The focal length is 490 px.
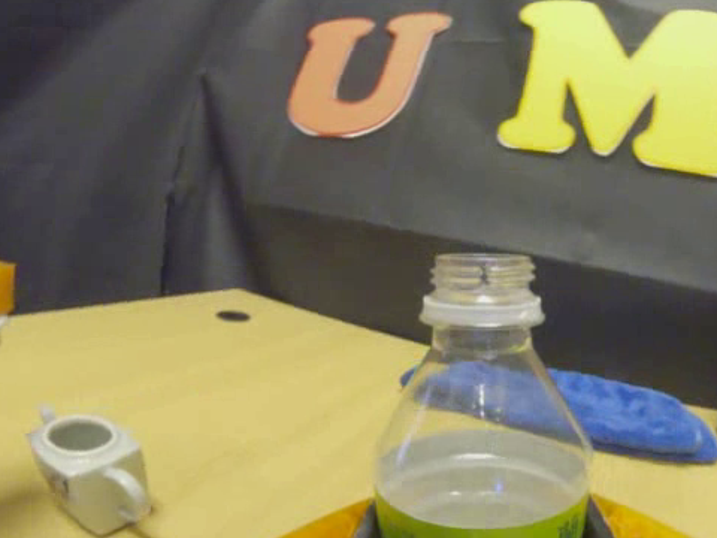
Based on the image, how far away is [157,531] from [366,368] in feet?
1.397

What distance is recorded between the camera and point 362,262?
2.862 ft

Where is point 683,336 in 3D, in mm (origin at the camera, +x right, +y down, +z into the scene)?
(439, 106, 532)

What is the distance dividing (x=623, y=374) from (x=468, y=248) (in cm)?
32.8

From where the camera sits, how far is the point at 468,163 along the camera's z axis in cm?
75.1

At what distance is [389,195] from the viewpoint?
0.843 m

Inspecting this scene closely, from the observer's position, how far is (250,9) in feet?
3.956

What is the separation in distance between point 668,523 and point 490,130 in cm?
68.3

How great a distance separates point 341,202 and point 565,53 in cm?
51.1

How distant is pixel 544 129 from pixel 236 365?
596 millimetres

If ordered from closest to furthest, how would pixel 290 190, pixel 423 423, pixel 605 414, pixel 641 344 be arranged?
1. pixel 423 423
2. pixel 605 414
3. pixel 641 344
4. pixel 290 190

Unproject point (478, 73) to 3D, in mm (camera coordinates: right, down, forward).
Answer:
(190, -394, 755)

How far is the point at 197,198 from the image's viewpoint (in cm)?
123.4

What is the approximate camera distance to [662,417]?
16.13 inches

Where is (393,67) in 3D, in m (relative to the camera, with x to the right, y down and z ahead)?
(0.046, -0.453, 0.873)

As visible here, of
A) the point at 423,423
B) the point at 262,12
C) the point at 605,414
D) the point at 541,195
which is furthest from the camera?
the point at 262,12

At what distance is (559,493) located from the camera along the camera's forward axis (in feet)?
0.313

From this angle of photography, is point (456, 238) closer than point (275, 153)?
Yes

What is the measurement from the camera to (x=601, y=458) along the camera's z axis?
1.257 ft

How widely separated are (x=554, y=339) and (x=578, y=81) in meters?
0.470

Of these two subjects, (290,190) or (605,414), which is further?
(290,190)

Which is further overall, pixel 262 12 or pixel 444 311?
pixel 262 12

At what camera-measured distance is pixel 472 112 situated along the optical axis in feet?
2.477
